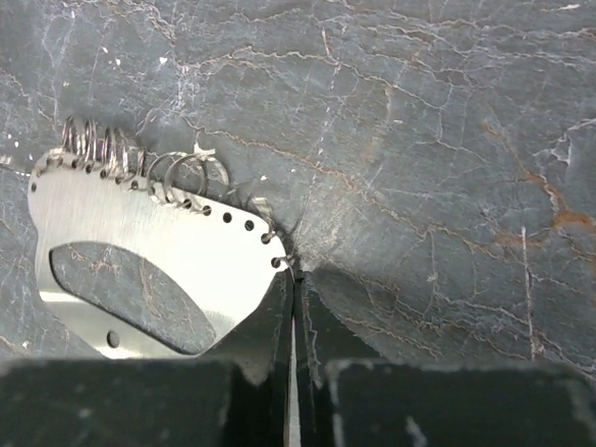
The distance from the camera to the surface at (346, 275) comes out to 15 cm.
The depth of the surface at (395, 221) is 15 cm.
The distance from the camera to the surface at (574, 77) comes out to 13 cm.
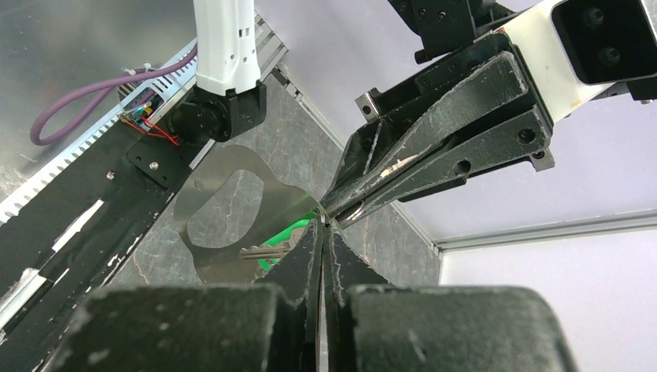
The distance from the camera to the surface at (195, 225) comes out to 48 cm.
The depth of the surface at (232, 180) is 54 cm.
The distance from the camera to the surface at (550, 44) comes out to 16 cm.
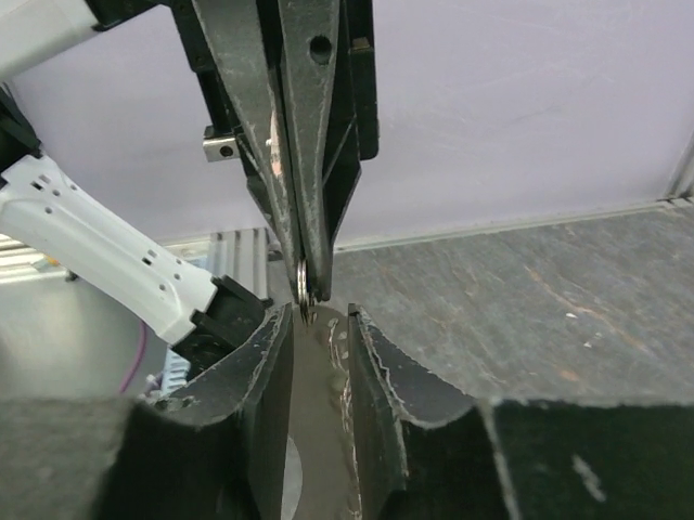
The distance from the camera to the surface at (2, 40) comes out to 26 cm.
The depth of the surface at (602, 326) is 59 cm.
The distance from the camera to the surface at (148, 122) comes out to 63 cm.
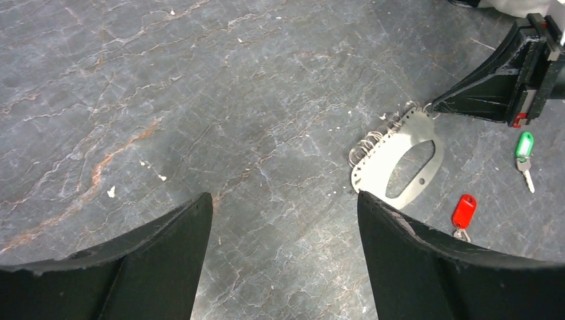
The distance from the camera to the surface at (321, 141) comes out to 34 cm.
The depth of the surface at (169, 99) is 30 cm.
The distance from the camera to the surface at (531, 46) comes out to 27 cm.
